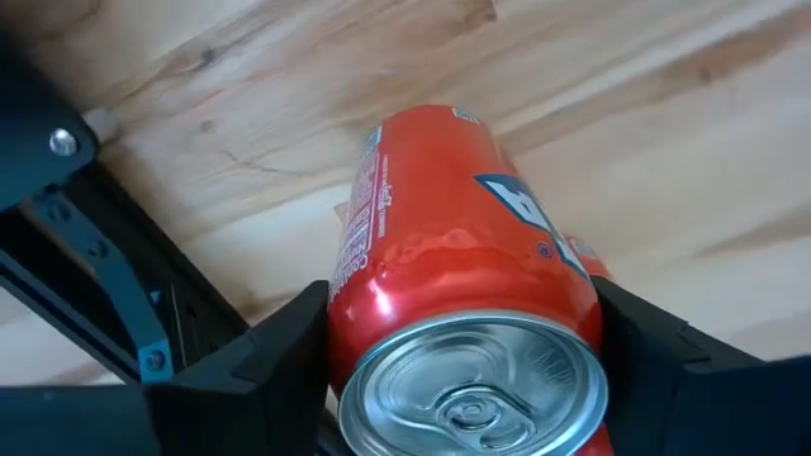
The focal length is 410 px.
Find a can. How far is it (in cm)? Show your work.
Position in the image: (469, 378)
Opposite edges: (333, 279), (588, 279)
Size in the image = 588 - 333 = 255 px
Actual size ~ 5.1 cm
Distance = focal length * actual size / size in the image = 410 * 5.1 / 255 = 8.2 cm
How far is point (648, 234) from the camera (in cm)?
20.7
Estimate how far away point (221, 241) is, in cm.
20.8
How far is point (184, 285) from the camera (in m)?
0.20
